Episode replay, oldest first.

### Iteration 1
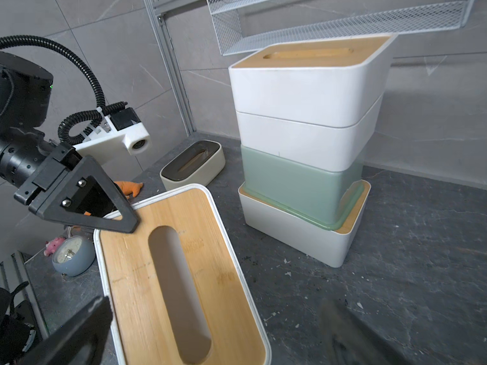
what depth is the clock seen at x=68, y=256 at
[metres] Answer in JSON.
{"answer_m": 0.444}
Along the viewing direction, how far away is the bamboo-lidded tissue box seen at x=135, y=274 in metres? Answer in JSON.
{"answer_m": 0.186}

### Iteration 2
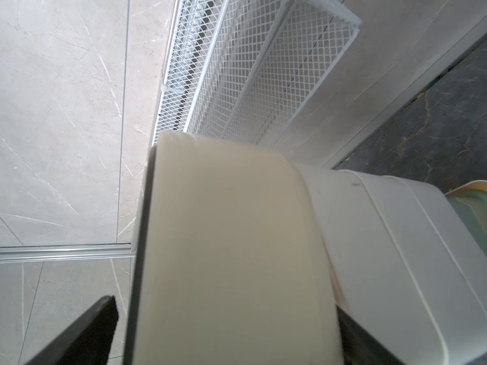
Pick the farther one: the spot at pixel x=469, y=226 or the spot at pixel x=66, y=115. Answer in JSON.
{"answer": "spot at pixel x=66, y=115"}
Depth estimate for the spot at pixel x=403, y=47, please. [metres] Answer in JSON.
{"answer_m": 0.376}
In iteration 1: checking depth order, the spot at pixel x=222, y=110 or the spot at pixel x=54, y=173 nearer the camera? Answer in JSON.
{"answer": "spot at pixel x=54, y=173"}
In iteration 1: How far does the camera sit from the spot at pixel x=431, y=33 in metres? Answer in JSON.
{"answer_m": 0.425}

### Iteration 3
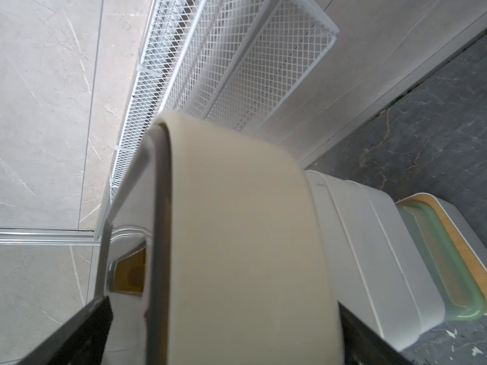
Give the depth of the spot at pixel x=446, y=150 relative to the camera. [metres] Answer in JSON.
{"answer_m": 0.372}

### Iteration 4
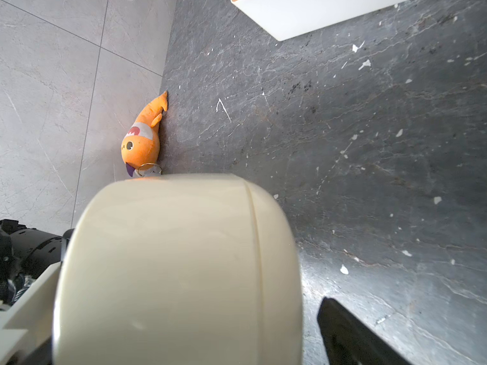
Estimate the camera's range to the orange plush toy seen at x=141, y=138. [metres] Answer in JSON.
{"answer_m": 0.541}

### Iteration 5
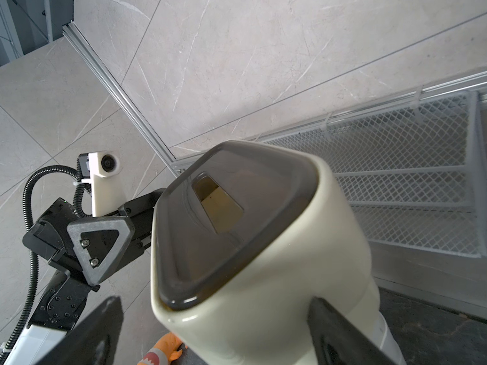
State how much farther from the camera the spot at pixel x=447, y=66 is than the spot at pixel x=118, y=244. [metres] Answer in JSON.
{"answer_m": 0.071}
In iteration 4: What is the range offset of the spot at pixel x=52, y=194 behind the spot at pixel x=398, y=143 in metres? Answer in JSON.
{"answer_m": 0.355}
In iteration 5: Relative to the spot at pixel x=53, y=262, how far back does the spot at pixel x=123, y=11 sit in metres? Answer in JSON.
{"answer_m": 0.219}
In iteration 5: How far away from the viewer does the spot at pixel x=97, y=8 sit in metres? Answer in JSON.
{"answer_m": 0.493}
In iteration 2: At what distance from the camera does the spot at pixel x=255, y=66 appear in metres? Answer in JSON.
{"answer_m": 0.188}
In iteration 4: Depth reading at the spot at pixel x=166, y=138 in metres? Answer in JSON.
{"answer_m": 0.579}
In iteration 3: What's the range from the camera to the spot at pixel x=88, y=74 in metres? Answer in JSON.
{"answer_m": 0.274}
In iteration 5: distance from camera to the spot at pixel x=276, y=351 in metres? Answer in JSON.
{"answer_m": 0.093}
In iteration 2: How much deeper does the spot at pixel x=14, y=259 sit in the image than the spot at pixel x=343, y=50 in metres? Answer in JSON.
{"answer_m": 0.329}
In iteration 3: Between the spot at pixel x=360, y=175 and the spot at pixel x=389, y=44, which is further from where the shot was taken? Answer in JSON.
{"answer": "spot at pixel x=360, y=175"}
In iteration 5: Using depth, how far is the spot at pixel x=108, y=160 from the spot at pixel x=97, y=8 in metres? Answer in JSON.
{"answer_m": 0.493}
